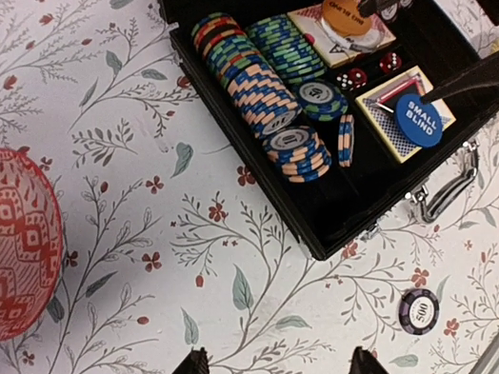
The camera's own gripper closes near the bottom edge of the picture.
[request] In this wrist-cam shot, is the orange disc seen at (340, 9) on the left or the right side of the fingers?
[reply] Right
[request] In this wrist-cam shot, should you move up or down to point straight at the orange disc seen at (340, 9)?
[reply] Up
